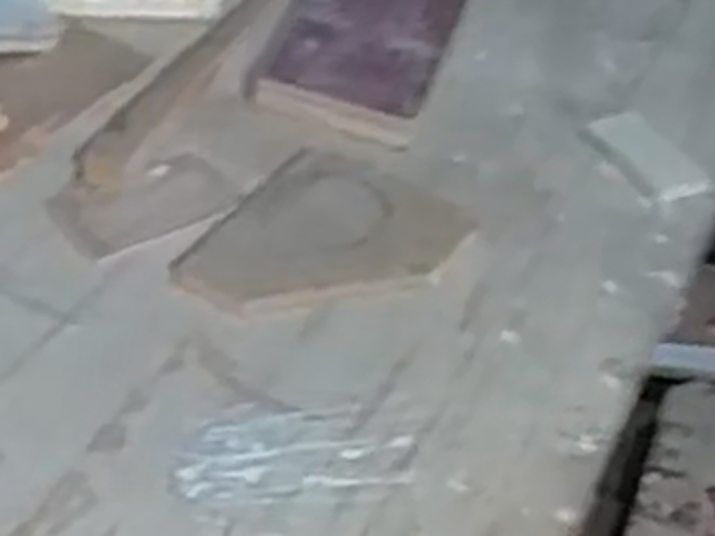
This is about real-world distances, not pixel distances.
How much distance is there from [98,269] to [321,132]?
162mm

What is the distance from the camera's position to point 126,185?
0.781 meters

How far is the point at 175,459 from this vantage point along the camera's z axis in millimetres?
648

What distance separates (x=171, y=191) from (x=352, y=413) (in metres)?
0.166

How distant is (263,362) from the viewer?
2.293ft

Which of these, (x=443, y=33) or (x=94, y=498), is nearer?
(x=94, y=498)

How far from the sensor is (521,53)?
36.49 inches

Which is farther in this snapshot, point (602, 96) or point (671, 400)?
point (671, 400)

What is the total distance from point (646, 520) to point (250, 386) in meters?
0.874

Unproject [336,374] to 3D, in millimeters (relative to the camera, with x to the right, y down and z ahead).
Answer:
(-10, 47, 697)

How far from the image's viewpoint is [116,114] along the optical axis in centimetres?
80.2

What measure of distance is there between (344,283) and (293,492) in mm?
128

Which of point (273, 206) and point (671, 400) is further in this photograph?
point (671, 400)

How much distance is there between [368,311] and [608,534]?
2.874ft

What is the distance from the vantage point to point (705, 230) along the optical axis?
832 mm

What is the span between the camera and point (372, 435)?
68.0 centimetres

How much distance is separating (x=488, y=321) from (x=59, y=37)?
0.296m

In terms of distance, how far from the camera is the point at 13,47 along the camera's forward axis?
0.837 m

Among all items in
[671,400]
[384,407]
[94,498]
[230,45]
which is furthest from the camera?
[671,400]

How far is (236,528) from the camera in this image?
2.071ft

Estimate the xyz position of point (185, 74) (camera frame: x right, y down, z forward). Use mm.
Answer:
(-94, -106, 851)

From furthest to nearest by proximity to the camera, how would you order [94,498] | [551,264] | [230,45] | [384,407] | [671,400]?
[671,400]
[230,45]
[551,264]
[384,407]
[94,498]

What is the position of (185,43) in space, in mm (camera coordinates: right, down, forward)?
(-97, -127, 883)
